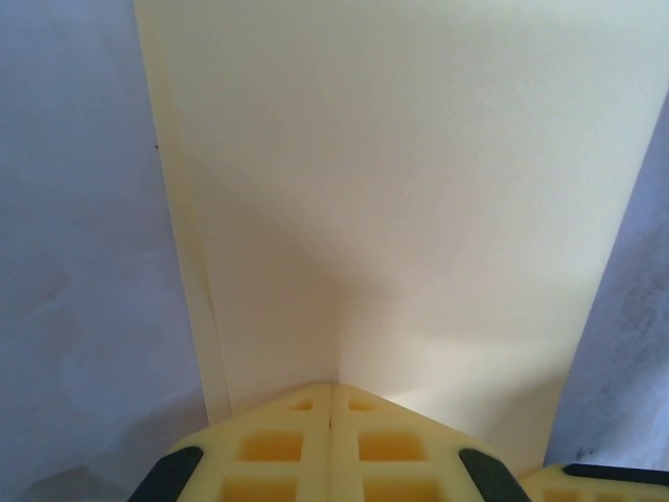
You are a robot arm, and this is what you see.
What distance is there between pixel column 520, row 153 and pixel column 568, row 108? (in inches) Around 0.7 inches.
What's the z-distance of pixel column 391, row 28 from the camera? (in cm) Around 7.2 centimeters.
